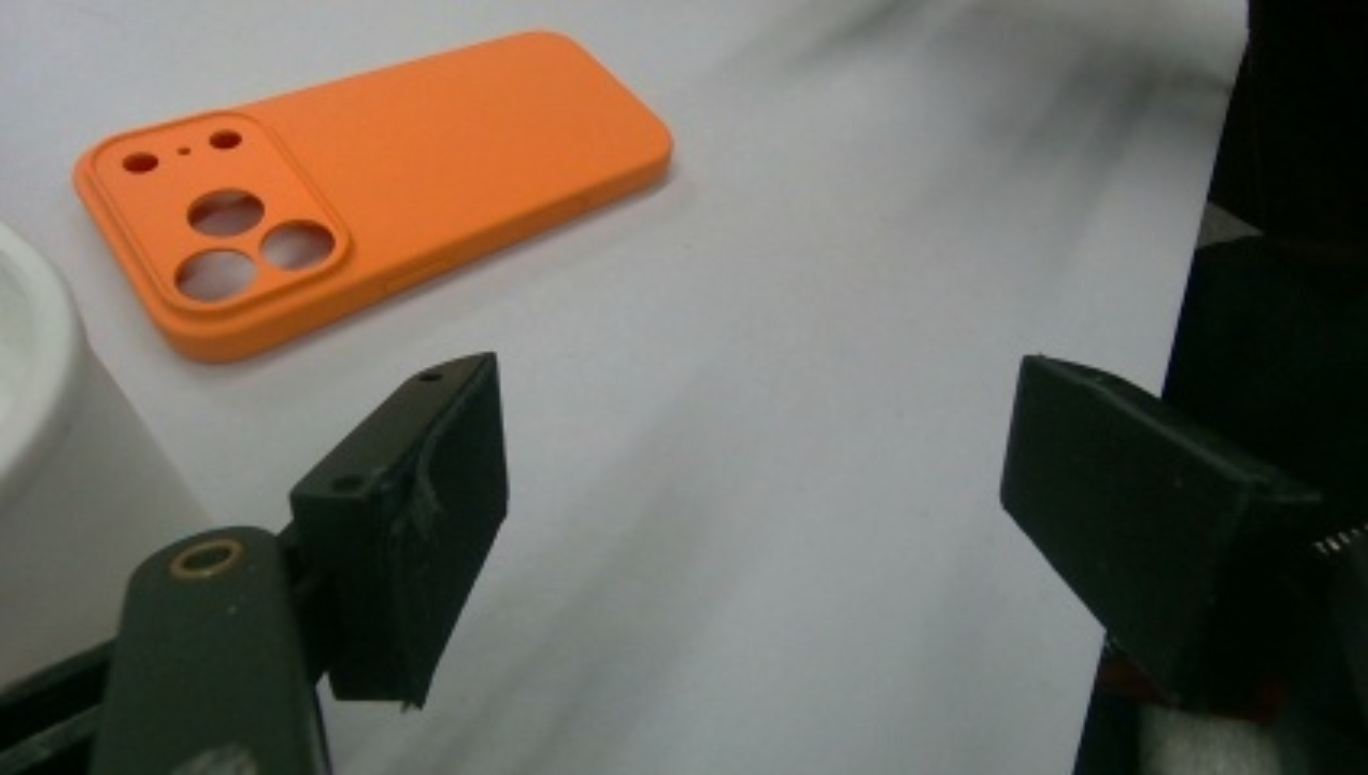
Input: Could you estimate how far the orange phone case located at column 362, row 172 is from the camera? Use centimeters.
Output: 19.3 cm.
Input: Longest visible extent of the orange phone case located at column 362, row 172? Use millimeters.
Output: 152 mm.
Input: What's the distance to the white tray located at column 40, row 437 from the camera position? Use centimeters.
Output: 6.0 cm.
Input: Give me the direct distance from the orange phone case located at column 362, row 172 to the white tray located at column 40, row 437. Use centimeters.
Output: 15.2 cm.
